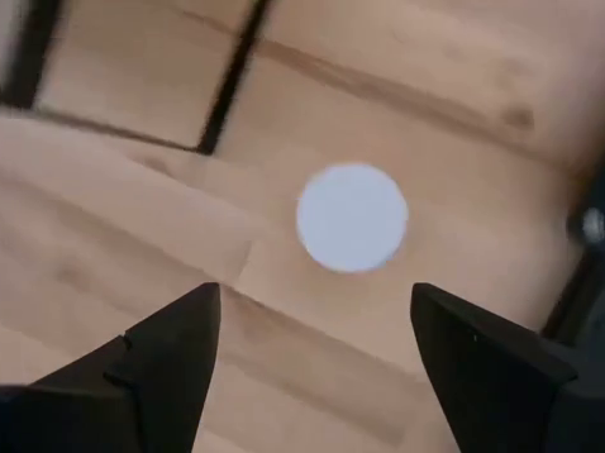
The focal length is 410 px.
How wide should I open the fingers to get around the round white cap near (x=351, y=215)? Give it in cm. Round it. Best guess: 4 cm.
